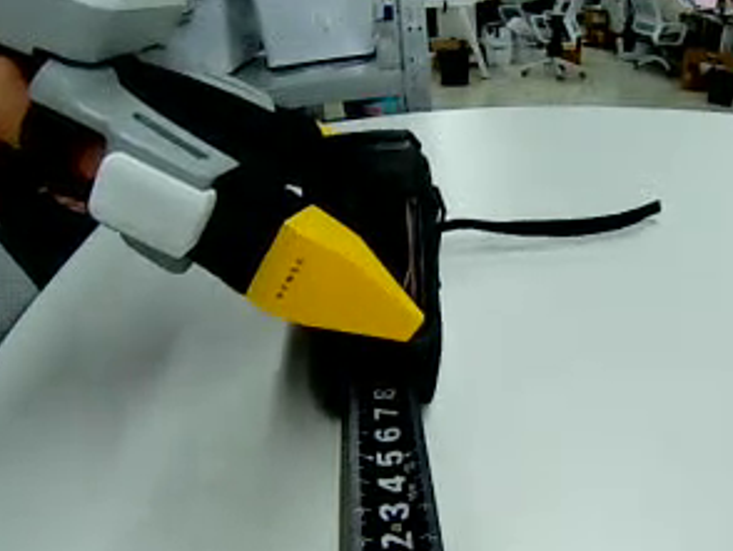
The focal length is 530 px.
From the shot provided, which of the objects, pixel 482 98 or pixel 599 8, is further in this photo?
pixel 599 8

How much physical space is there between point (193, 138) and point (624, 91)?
4.255 meters

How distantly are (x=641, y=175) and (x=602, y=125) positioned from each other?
0.431 ft

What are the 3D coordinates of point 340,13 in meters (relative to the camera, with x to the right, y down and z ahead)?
(-0.067, -0.581, 1.069)

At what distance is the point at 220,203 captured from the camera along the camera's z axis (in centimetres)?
13.9

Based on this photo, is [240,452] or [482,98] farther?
[482,98]

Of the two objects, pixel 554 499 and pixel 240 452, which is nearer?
pixel 554 499

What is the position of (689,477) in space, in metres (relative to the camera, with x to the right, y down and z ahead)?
(0.106, 0.065, 0.141)

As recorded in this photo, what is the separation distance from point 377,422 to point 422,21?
35.91 inches

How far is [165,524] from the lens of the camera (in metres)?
0.155

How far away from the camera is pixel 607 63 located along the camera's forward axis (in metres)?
4.427

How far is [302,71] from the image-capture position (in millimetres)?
1119

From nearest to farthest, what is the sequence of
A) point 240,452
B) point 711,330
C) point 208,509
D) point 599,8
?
point 208,509
point 240,452
point 711,330
point 599,8

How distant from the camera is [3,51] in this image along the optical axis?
4.89 inches

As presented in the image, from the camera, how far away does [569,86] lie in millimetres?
3756

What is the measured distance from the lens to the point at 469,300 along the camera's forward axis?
242mm

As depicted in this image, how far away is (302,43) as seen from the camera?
1.113 m

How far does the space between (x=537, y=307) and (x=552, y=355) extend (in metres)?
0.034

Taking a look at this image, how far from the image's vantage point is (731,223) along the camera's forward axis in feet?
0.920

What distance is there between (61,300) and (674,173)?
17.61 inches

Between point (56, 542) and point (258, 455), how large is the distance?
0.086 metres

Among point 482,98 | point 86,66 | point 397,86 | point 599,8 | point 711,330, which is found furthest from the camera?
point 599,8

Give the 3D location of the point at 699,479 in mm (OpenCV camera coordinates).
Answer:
(109, 65, 139)
